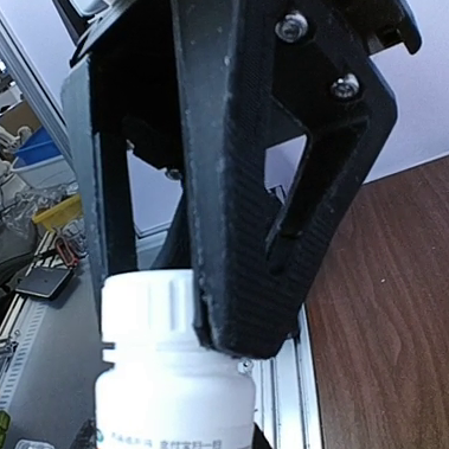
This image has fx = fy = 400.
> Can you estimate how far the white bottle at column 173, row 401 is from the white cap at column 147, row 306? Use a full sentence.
The actual distance between the white cap at column 147, row 306 and the white bottle at column 173, row 401 is close to 0.7 in.
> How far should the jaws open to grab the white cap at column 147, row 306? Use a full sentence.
The white cap at column 147, row 306 is roughly 0.5 in across.
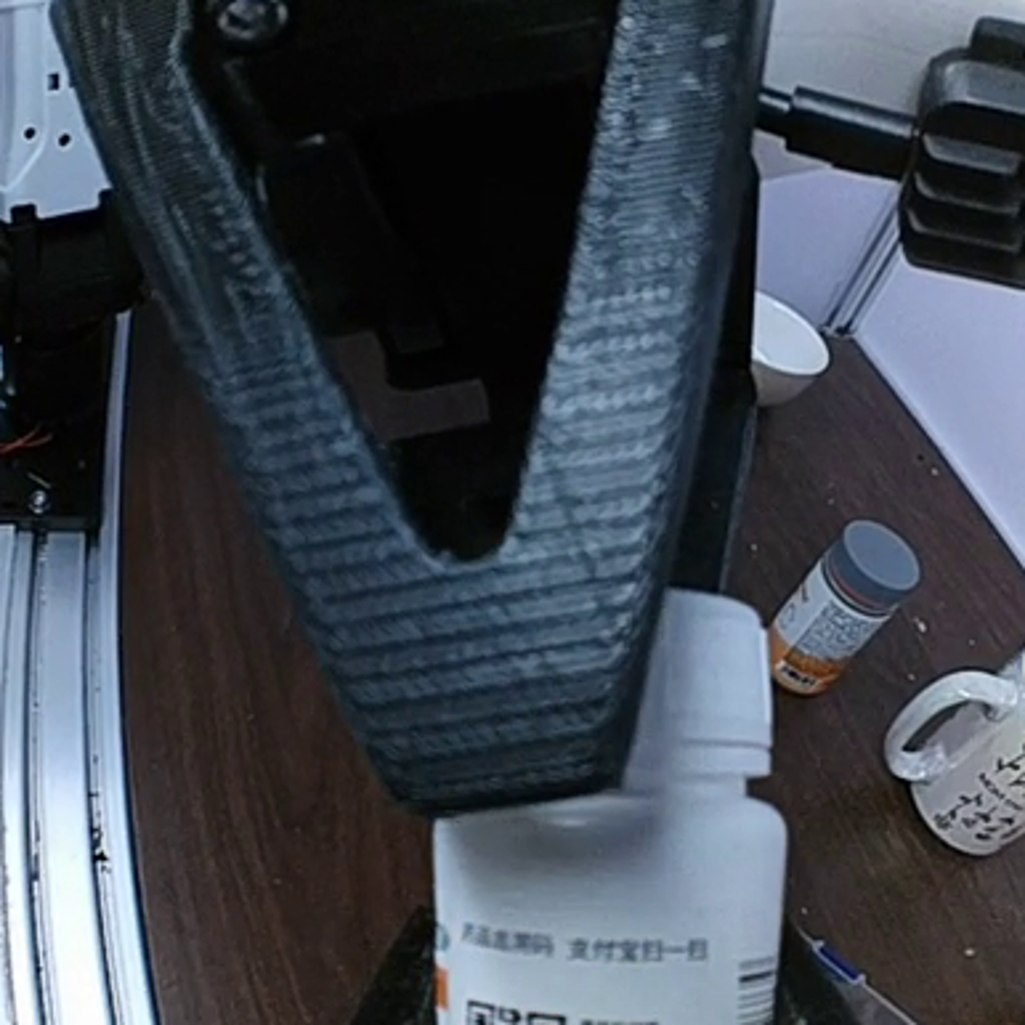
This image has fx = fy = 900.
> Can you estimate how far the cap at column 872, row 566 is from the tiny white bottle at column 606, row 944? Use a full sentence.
The actual distance between the tiny white bottle at column 606, row 944 and the cap at column 872, row 566 is close to 17.4 in.
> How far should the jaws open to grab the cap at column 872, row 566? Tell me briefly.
The cap at column 872, row 566 is roughly 1.9 in across.
